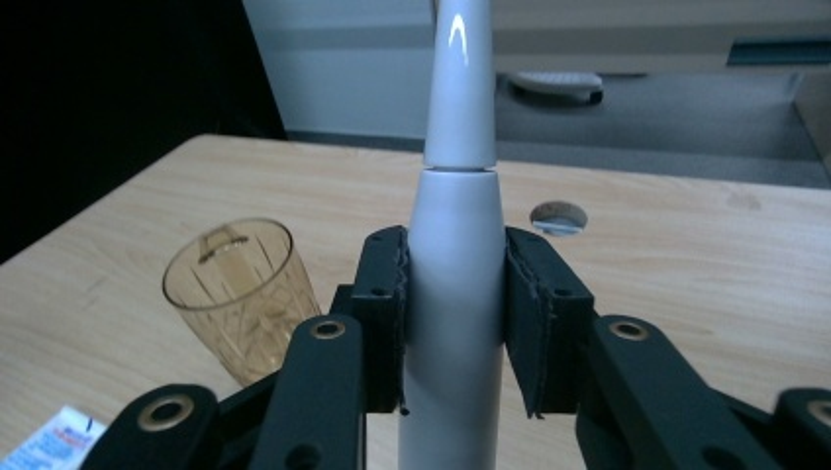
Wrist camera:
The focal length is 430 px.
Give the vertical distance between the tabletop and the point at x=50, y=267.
0.0 cm
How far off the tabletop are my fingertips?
17.6 cm
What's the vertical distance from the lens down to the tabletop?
25.5 cm
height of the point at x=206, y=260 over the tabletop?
8.3 cm
